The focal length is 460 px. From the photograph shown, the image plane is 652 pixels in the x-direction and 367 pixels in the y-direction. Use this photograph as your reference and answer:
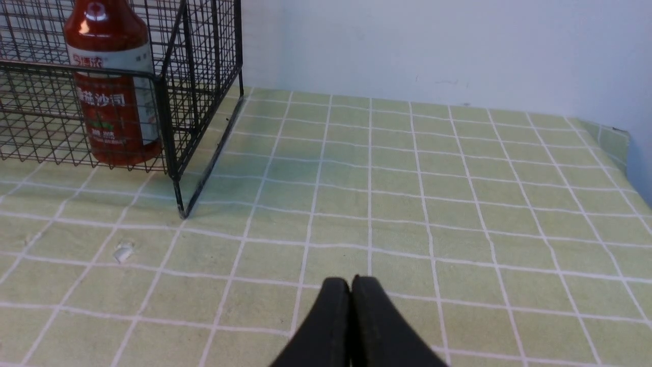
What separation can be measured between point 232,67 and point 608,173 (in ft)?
1.329

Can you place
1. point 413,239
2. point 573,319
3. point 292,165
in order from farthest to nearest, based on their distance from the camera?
point 292,165, point 413,239, point 573,319

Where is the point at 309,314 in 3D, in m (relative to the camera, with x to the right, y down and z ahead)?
(-0.005, 0.025, 0.095)

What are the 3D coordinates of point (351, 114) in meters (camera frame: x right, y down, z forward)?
(0.019, -0.090, 0.537)

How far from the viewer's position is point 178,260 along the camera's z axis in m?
0.339

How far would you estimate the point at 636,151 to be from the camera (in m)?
0.596

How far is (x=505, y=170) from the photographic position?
0.463 meters

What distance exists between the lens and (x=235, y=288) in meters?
0.322

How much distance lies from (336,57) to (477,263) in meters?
0.307

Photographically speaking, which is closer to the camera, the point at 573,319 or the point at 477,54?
the point at 573,319

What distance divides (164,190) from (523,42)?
0.417m

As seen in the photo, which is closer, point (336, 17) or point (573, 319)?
point (573, 319)

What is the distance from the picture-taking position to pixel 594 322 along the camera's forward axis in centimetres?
31.7

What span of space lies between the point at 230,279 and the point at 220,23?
261 millimetres

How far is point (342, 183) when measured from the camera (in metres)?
0.429

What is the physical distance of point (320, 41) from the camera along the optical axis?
1.767ft

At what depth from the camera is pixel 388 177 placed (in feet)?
1.451

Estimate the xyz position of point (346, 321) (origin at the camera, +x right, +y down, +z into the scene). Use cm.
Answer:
(0.2, 2.6, 9.2)

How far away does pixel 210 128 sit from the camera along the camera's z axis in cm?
48.7

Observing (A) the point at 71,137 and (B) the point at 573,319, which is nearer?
(B) the point at 573,319

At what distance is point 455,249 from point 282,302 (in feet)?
0.473

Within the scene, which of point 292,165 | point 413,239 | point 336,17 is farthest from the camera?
point 336,17

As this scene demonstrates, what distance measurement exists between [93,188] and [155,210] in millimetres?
64
